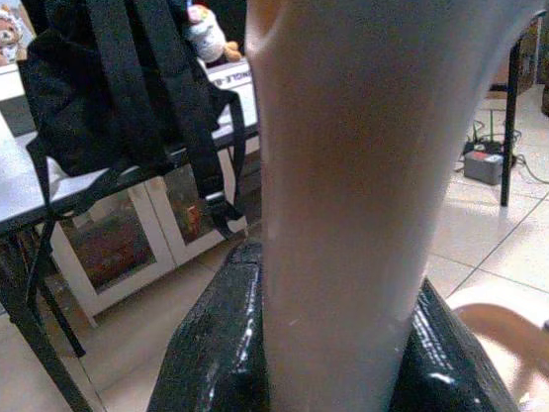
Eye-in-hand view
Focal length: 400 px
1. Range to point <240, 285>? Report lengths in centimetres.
6.6 cm.
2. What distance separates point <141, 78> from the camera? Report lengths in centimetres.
52.3 cm.
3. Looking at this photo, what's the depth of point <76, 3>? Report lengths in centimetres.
50.4 cm.
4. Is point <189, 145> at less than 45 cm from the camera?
No.
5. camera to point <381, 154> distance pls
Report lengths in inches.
2.1 in.
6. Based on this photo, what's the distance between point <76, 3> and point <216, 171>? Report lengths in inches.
10.7 in.
